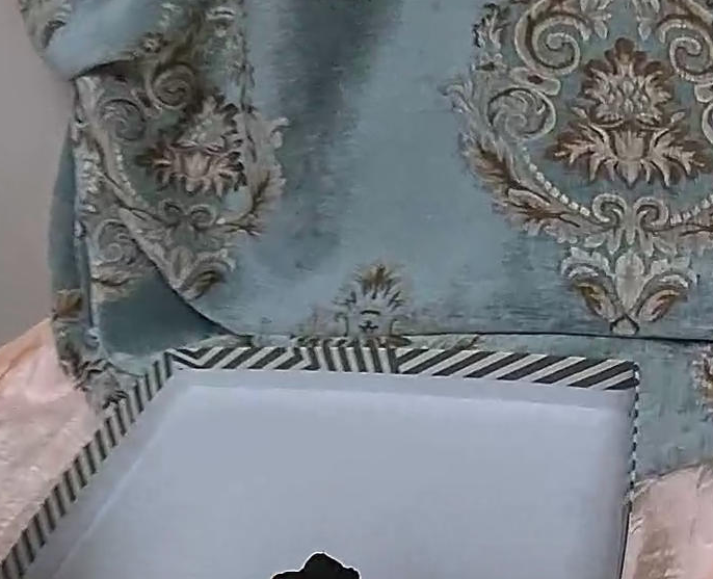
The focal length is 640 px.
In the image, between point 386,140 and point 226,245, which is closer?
point 386,140

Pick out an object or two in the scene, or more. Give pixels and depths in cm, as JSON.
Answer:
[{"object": "blue patterned blanket", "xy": [591, 36], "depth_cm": 35.2}]

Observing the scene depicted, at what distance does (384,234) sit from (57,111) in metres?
0.338

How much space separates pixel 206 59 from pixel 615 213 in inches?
12.19

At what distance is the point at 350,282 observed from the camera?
44.9 cm

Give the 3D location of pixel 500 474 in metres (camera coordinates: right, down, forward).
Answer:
(0.079, 0.096, 0.328)

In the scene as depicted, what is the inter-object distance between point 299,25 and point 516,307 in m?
0.223

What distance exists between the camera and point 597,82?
0.355 m

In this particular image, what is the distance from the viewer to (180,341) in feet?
1.689

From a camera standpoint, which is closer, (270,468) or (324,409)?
(270,468)

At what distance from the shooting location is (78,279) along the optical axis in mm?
521

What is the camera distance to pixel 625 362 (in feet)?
1.081

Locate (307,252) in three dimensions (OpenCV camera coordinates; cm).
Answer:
(-3.5, -2.7, 46.5)

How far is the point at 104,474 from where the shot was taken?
0.393 m

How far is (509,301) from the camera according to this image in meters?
0.392

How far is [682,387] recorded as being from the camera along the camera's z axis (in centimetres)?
33.8

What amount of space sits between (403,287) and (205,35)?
0.244 m

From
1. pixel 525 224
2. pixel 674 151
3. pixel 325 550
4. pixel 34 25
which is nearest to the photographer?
pixel 325 550
